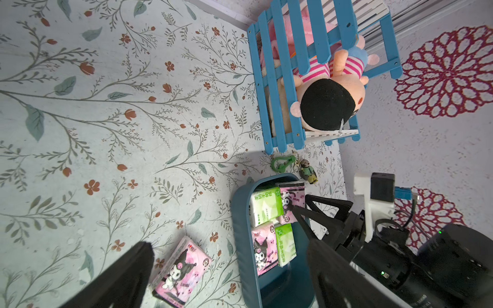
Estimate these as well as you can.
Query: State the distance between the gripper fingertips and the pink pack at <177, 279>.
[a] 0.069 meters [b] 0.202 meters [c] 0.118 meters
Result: b
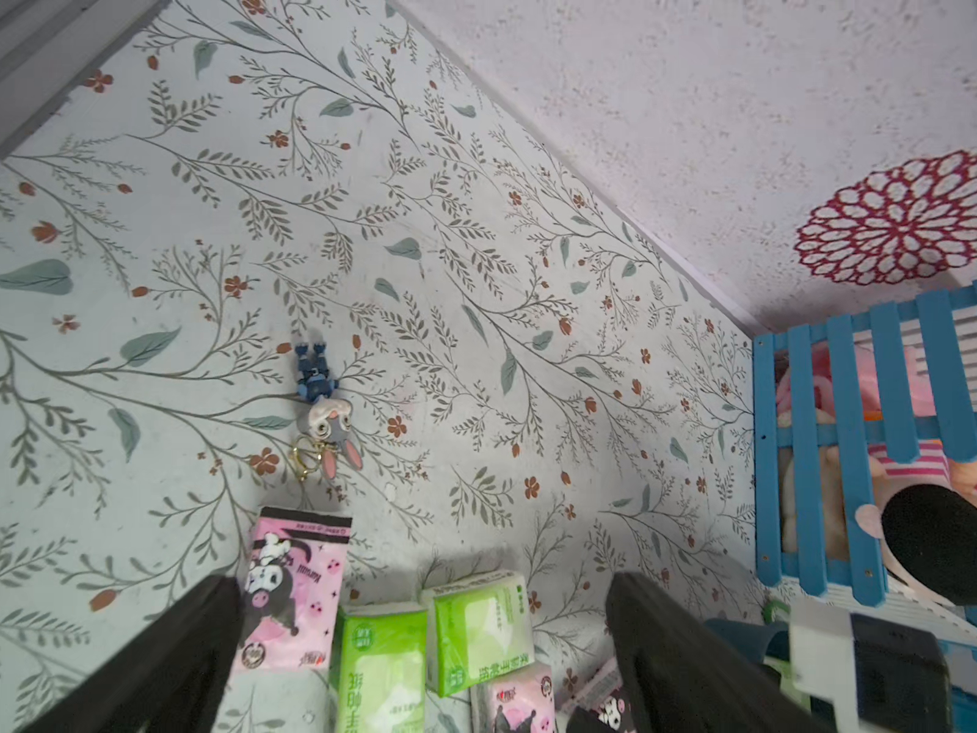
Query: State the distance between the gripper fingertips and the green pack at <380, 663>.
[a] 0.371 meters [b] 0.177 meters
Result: b
